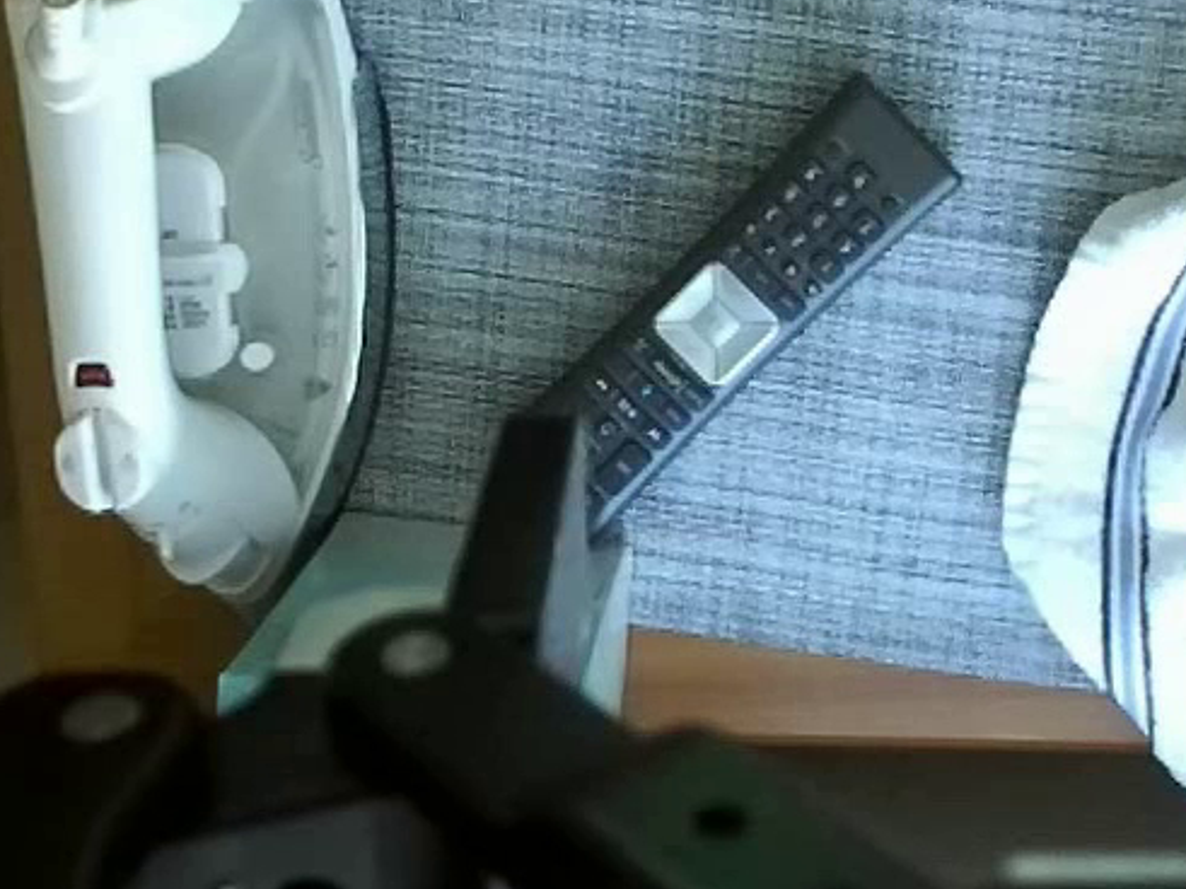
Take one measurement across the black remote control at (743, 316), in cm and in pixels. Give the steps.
Actual span: about 4.7 cm
Opposite edges: (683, 256), (779, 352)
Apparent span = sqrt((779 - 683)^2 + (352 - 256)^2) = 136 px
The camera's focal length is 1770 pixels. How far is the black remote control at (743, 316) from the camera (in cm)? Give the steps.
Distance from the camera = focal length * actual span / apparent span = 1770 * 4.7 / 136 = 61.2 cm
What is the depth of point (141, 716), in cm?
10.8
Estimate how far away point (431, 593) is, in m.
0.613
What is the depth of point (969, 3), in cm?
60.8
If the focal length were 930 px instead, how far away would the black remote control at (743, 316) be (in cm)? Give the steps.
Distance from the camera = focal length * actual span / apparent span = 930 * 4.7 / 136 = 32.1 cm
